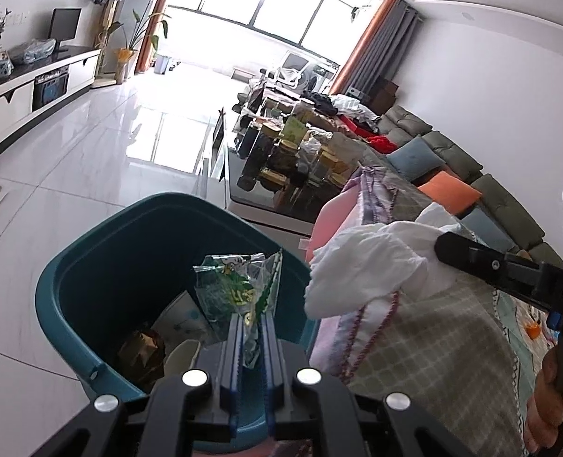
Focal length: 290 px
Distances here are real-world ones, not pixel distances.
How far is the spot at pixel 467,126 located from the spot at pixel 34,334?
124.0 inches
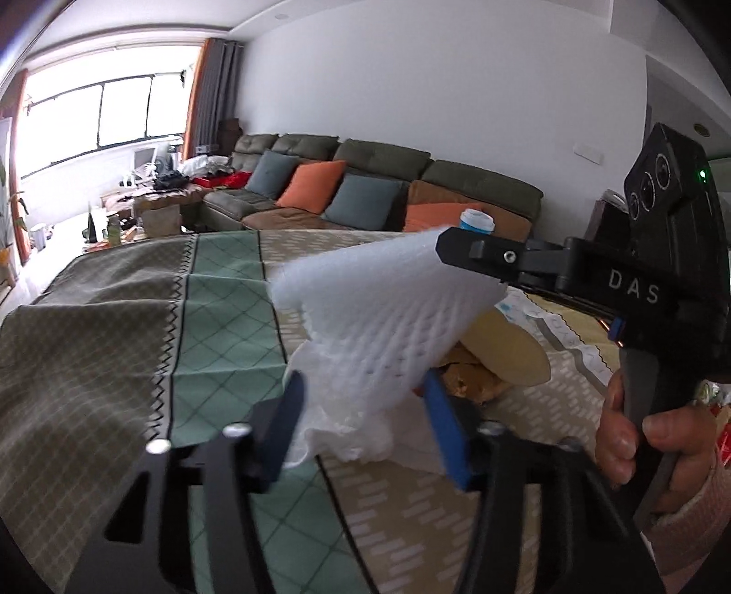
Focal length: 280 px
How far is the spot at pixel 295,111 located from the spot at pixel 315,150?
29.7 inches
